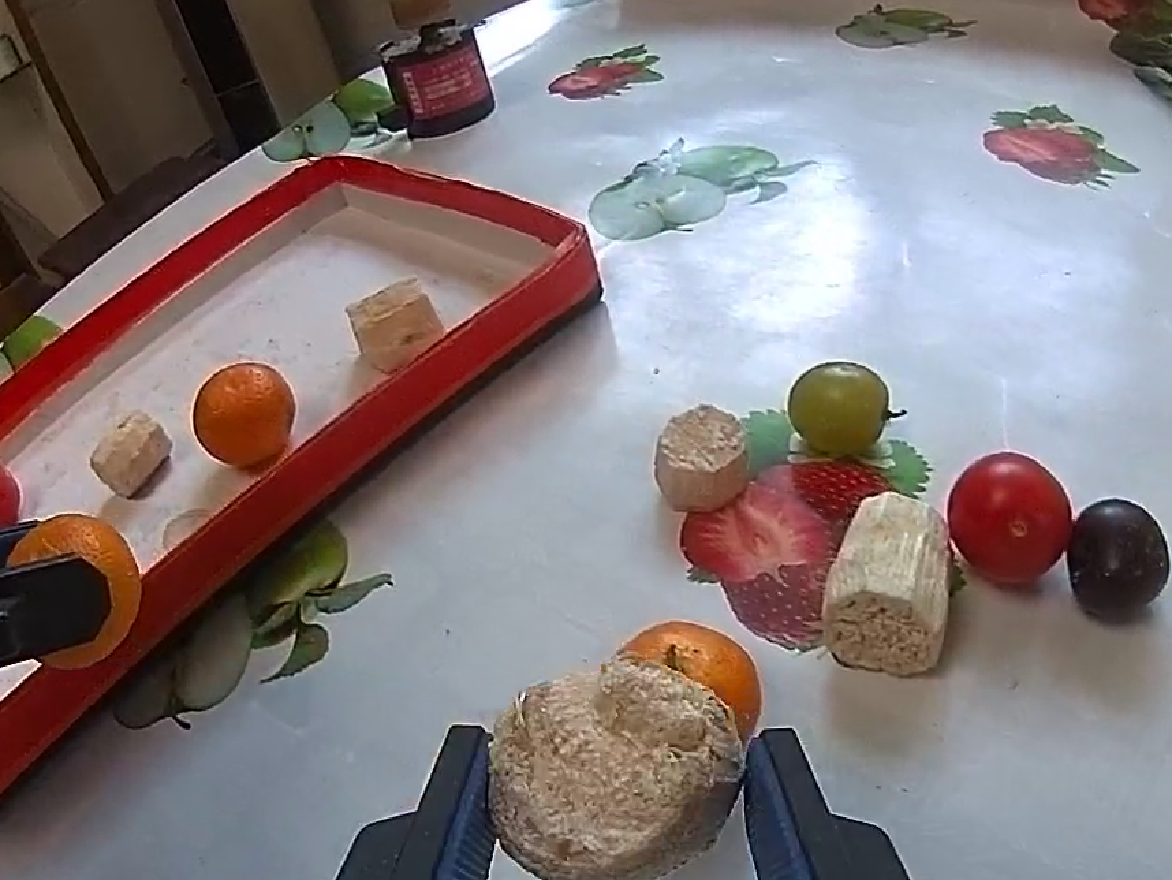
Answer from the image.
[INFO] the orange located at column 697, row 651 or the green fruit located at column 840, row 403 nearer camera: the orange
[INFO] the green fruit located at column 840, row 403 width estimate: 2.8 cm
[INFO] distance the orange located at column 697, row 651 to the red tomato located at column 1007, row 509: 7.9 cm
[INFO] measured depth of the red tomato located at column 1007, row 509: 17.7 cm
